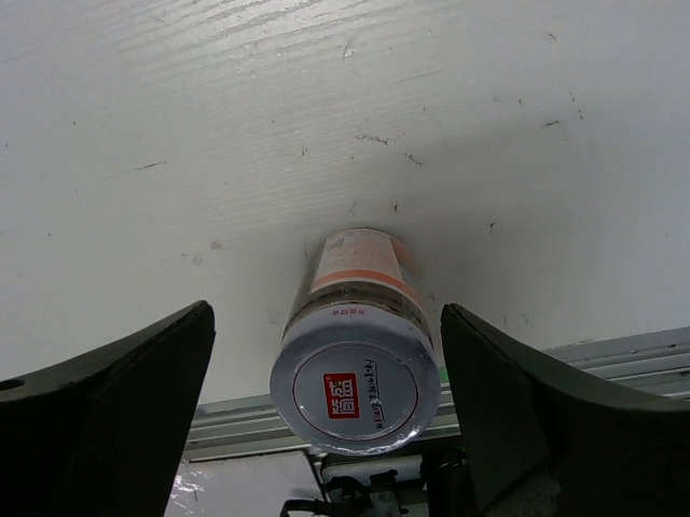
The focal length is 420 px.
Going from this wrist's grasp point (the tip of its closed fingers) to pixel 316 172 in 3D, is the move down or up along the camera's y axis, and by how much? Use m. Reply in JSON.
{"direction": "up", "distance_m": 0.063}

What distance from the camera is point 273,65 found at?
19.2 centimetres

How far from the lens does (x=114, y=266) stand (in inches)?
9.47

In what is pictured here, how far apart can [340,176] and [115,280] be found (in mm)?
145

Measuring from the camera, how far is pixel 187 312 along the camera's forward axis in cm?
12.7

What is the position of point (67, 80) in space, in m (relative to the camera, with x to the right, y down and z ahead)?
(-0.133, -0.088, 0.200)

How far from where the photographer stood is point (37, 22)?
0.190 meters

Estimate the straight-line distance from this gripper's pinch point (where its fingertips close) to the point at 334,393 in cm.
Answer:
2.9

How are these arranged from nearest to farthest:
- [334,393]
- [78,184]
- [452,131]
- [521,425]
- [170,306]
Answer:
1. [521,425]
2. [334,393]
3. [452,131]
4. [78,184]
5. [170,306]

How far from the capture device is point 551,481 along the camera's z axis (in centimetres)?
7.1

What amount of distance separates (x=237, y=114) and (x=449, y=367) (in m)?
0.150

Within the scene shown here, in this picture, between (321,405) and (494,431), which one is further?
(321,405)

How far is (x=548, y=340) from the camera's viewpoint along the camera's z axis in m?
0.244

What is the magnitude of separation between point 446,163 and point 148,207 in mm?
157

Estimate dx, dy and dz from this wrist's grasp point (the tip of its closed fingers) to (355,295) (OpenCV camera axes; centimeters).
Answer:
(1.0, -0.5, 0.3)

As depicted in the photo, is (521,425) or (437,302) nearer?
(521,425)

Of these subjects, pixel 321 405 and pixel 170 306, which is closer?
pixel 321 405

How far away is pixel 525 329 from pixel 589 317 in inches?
1.38

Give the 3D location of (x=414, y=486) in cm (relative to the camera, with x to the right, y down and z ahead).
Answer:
(4.9, 15.6, 29.6)

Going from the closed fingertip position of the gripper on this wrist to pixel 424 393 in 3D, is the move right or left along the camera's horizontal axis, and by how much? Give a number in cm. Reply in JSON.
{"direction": "right", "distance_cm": 3.4}

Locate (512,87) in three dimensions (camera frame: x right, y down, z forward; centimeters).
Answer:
(7.6, -8.0, 19.0)

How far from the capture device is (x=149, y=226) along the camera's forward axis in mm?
229

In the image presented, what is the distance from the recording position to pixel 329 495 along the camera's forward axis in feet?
0.998

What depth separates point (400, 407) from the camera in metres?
0.149

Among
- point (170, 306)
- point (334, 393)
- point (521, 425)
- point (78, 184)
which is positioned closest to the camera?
point (521, 425)

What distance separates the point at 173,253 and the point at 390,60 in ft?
0.497

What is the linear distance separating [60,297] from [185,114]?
14.0 cm
